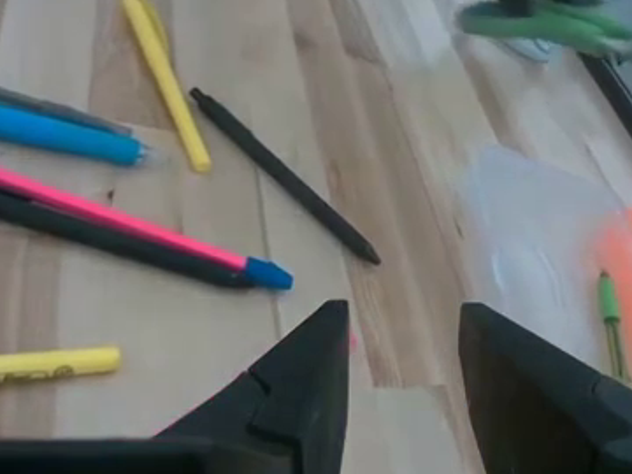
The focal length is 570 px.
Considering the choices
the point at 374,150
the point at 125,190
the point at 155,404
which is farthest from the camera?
the point at 374,150

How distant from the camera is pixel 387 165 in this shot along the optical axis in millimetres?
379

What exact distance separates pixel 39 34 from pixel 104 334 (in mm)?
178

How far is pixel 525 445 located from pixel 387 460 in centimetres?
19.5

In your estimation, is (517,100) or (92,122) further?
(517,100)

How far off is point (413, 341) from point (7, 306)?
188mm

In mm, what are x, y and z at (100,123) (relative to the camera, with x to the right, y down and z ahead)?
(-105, -56, 286)

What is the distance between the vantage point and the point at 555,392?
0.068m

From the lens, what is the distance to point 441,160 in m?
0.410

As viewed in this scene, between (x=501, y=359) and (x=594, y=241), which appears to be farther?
(x=594, y=241)

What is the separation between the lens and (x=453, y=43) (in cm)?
53.0

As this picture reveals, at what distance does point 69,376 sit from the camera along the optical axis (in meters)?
0.221

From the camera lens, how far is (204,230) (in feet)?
0.935

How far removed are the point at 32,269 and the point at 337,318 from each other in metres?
0.184

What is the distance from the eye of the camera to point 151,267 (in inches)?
10.30

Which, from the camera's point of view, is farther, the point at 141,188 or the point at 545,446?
the point at 141,188

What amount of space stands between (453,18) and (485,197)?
10.88 inches

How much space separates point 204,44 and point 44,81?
4.23 inches

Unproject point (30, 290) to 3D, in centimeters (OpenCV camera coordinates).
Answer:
(-11.2, 2.1, 23.3)

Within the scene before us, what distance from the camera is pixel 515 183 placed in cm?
39.0

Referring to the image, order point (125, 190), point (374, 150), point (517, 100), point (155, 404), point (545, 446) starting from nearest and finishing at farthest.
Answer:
point (545, 446)
point (155, 404)
point (125, 190)
point (374, 150)
point (517, 100)

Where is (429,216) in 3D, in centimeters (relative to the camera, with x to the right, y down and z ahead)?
(7.4, -1.3, 36.8)

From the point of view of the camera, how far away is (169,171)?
29.7 cm
